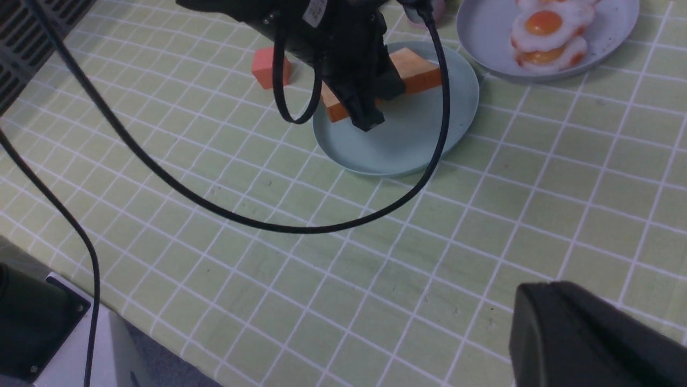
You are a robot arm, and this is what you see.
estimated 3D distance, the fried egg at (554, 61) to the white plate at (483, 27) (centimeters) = 10
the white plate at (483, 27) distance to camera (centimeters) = 58
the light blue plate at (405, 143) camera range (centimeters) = 53
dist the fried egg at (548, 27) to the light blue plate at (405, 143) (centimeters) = 20
